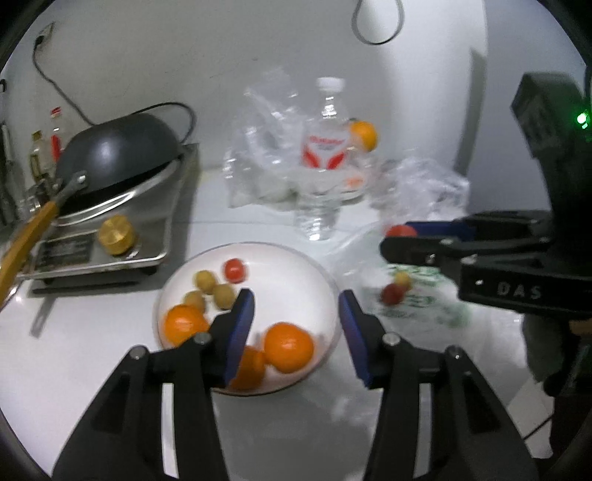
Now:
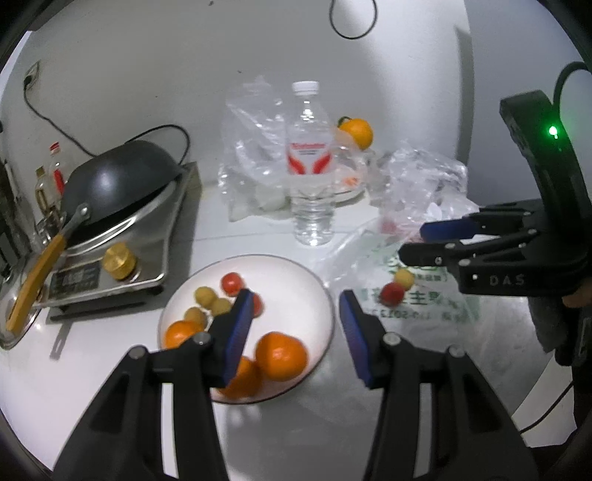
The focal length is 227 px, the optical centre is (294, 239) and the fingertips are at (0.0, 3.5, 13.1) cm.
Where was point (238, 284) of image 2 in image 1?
[242, 271]
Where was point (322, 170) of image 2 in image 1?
[337, 166]
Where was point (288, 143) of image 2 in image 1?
[306, 135]
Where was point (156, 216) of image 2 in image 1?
[156, 193]
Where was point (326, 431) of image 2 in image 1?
[328, 427]
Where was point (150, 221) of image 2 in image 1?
[149, 198]
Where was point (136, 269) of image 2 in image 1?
[135, 246]
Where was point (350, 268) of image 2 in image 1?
[353, 265]
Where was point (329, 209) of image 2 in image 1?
[336, 206]
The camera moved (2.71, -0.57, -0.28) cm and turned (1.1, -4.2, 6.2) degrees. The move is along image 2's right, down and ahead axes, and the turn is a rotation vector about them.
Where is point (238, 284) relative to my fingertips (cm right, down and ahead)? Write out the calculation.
In image 1: (242, 271)
Lens distortion: small
Without the rotation = (242, 271) rotated by (-1.1, 4.2, -6.2) degrees = (263, 279)
Parallax in x = 263 - 238 = 25 px
Pixels from centre = 263 - 294 = -31 px
Depth = (focal length * move right - pixels from centre * move ahead) / parallax = (227 * 2.71 - (-31) * (-0.28)) / 25 = (615.17 - 8.68) / 25 = 606.49 / 25 = 24.3 cm
Right of the camera ≈ -6.1 cm
Down from the camera ≈ 5.0 cm
From the fingertips = (right, down, depth) - fingertips = (-6.1, 5.0, 24.3) - (0.0, 3.5, 13.1) = (-6.1, 1.5, 11.2) cm
Between the fingers? no
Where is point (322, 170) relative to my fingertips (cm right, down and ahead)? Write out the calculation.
In image 1: (337, 166)
Lens distortion: small
Without the rotation = (337, 166) rotated by (-1.1, 4.2, -6.2) degrees = (346, 165)
Parallax in x = 346 - 322 = 24 px
Pixels from centre = 346 - 294 = 52 px
Depth = (focal length * move right - pixels from centre * move ahead) / parallax = (227 * 2.71 - 52 * (-0.28)) / 24 = (615.17 - (-14.56)) / 24 = 629.73 / 24 = 26.2 cm
Right of the camera ≈ 3.4 cm
Down from the camera ≈ -8.3 cm
From the fingertips = (right, down, depth) - fingertips = (3.4, -8.3, 26.2) - (0.0, 3.5, 13.1) = (3.4, -11.8, 13.1) cm
Between the fingers? no
